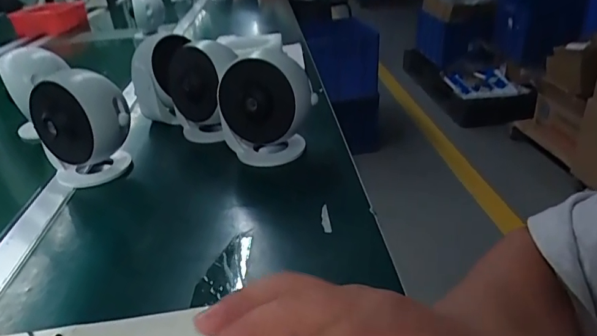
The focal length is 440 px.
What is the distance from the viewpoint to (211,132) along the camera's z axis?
2.073ft

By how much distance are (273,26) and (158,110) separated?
220.2 centimetres

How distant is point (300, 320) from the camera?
173 millimetres

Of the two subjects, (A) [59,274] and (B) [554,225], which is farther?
(A) [59,274]

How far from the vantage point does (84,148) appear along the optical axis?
524 mm

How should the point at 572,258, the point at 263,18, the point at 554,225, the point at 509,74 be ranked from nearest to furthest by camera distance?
the point at 572,258, the point at 554,225, the point at 509,74, the point at 263,18

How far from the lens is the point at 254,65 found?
20.89 inches

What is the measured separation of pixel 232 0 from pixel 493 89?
4.483ft

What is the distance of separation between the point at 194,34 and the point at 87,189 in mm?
2116

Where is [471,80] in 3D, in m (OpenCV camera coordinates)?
(0.877, -0.444, 2.230)

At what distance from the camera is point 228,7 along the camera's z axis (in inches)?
87.16

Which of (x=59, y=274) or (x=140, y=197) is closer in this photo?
(x=59, y=274)

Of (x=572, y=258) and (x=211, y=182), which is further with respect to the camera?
(x=211, y=182)

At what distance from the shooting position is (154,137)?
703 millimetres

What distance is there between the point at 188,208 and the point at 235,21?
201.3 cm

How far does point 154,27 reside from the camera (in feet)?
4.471

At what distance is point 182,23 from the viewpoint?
7.857ft

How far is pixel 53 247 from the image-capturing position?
44.4 centimetres

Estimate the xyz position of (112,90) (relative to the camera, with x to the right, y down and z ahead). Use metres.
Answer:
(-0.229, -0.095, 0.539)

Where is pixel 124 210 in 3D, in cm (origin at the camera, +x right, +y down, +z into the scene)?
(-22.4, 5.5, 56.3)

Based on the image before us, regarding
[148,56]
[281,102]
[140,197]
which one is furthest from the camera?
[148,56]

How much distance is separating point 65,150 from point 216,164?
0.185 metres

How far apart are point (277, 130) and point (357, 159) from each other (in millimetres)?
1688
